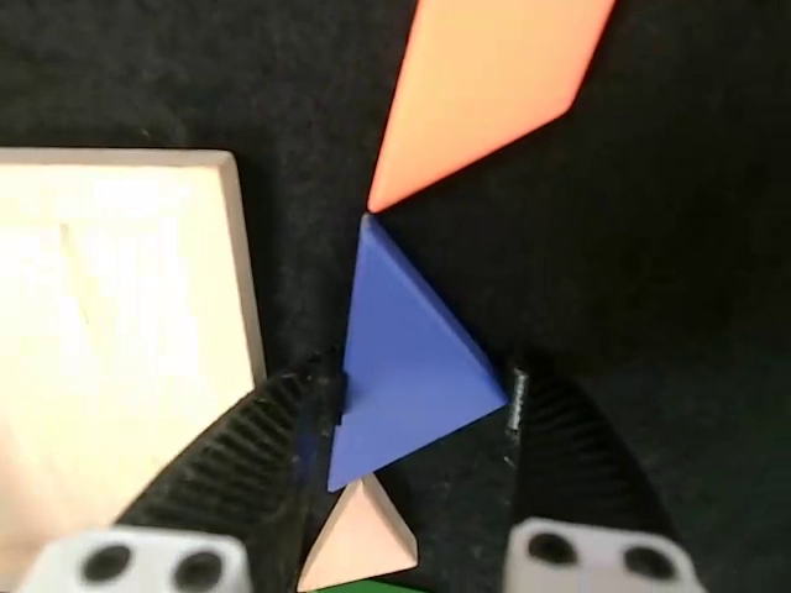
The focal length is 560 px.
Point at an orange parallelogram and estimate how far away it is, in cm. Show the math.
Pixel: (494, 87)
Edge pixels: (397, 82), (551, 120)
Size in the image = √((551 - 397)² + (120 - 82)²) = 159 px
Actual size ≈ 2.7 cm
Distance from the camera = focal length · actual size / size in the image = 560 · 2.7 / 159 = 9.5 cm
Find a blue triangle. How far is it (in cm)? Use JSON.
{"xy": [408, 352], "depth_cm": 12.1}
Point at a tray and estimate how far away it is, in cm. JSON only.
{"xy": [241, 272], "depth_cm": 11.4}
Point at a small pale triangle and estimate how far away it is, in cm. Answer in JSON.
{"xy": [359, 544], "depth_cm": 15.2}
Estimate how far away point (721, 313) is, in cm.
12.2
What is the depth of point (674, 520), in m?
0.160
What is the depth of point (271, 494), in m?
0.088
